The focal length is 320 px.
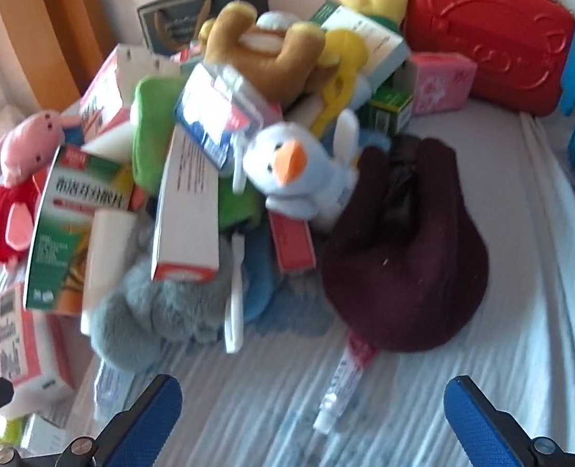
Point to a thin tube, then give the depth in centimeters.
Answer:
(343, 388), 19.6 centimeters

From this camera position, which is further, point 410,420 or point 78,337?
point 78,337

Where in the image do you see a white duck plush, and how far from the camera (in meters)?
(298, 169), 0.187 meters

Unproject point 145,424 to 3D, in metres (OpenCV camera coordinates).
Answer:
(-0.044, 0.054, 0.075)

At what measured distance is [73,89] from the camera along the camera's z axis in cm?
76.1

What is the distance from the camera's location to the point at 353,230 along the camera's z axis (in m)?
0.228

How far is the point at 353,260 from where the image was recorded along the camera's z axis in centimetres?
21.6

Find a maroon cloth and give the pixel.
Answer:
(407, 252)

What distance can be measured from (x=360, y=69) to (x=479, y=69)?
0.264 metres

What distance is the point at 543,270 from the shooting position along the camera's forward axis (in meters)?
0.233

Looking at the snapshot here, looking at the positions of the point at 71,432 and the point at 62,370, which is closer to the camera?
the point at 71,432

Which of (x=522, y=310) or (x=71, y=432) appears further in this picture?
(x=522, y=310)

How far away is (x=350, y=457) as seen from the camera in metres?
0.169

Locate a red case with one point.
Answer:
[490, 29]

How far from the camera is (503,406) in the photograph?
0.560 feet

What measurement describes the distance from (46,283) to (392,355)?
286 millimetres

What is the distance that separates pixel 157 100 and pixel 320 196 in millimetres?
167

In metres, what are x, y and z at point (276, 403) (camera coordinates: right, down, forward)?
(-0.009, 0.117, 0.199)

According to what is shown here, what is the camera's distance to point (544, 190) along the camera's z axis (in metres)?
0.297

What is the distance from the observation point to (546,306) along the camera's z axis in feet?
0.683

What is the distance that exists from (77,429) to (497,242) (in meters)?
0.405
